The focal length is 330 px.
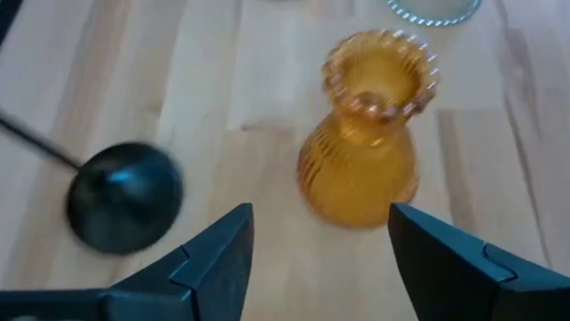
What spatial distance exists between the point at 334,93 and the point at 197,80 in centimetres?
14.3

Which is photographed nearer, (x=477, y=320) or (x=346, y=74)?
(x=477, y=320)

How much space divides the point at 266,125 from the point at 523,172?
15.3 cm

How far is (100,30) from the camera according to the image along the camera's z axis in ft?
0.857

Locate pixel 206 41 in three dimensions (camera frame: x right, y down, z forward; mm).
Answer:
(-57, -87, 246)

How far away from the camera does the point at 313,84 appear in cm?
22.0

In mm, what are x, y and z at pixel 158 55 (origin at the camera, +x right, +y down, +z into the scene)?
(-91, -76, 244)

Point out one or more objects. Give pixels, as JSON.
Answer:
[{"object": "amber ribbed glass holder", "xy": [366, 136]}]

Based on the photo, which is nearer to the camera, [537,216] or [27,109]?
[537,216]

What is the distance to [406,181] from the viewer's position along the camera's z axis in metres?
0.171

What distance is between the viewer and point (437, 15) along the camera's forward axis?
0.232 m

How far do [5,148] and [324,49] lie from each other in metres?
0.223

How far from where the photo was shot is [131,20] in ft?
0.860

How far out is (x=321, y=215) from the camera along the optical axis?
0.600 feet

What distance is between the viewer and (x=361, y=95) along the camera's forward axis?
12.0 centimetres

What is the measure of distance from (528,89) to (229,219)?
0.211 metres

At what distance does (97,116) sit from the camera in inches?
8.96

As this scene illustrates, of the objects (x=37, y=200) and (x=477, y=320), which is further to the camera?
(x=37, y=200)
